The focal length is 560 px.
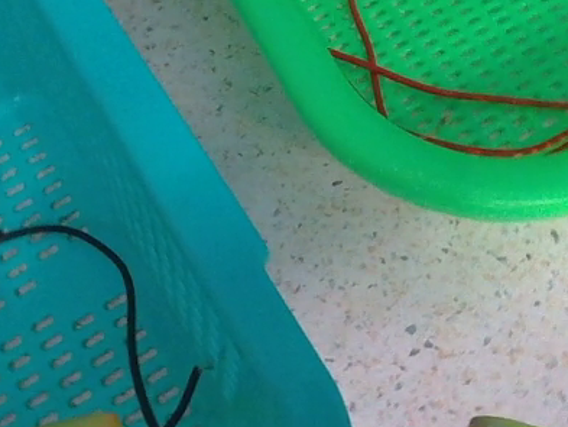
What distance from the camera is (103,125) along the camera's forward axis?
0.159 meters

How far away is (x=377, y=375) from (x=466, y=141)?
0.347 ft

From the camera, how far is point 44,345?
22.9 cm

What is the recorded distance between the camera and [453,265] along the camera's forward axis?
22.9cm

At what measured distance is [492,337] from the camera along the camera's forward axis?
0.715ft

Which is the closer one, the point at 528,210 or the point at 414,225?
the point at 528,210

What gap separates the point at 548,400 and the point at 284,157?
14.5cm

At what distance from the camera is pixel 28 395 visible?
0.727 feet

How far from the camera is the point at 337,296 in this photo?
0.751 ft

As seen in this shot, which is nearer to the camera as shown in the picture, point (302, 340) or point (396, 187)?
point (302, 340)

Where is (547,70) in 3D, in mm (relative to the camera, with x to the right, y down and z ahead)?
(117, -63, 251)

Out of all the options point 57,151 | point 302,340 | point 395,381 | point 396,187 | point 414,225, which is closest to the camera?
point 302,340

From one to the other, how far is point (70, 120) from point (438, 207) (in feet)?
0.503

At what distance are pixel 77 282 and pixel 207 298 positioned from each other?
120 millimetres

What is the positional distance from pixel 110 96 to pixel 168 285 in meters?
0.073

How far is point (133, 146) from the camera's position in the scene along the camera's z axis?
14.2 centimetres

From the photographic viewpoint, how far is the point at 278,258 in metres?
0.237

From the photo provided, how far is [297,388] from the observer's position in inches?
4.59

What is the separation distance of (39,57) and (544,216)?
0.593ft

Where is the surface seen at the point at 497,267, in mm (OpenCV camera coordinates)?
(87, 22, 228)

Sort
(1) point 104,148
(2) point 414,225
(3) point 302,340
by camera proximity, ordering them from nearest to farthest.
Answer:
(3) point 302,340 → (1) point 104,148 → (2) point 414,225

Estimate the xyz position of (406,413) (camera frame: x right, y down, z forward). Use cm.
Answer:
(4.7, 7.6, 21.1)

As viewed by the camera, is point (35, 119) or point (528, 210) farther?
point (35, 119)
